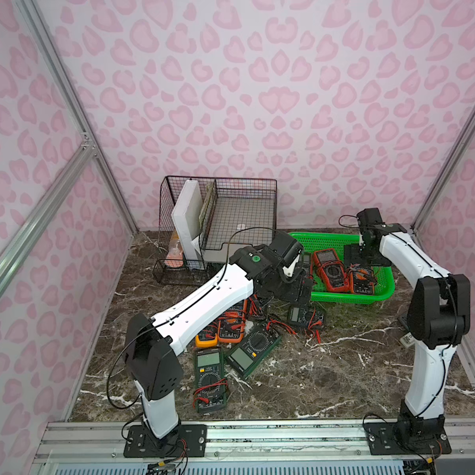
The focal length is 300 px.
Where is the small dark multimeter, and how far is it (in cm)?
(310, 317), 92.4 cm
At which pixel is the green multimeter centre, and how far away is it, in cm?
(257, 344), 88.7 cm
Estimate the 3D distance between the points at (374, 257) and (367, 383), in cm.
36.1
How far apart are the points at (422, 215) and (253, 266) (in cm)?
95.3
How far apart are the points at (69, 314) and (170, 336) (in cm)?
60.9
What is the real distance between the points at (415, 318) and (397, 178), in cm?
68.4
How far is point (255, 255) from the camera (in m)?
0.57
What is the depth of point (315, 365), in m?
0.88
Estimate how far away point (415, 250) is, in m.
0.65
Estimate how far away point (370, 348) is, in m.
0.90
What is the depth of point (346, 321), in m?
0.96
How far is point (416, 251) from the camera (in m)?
0.65
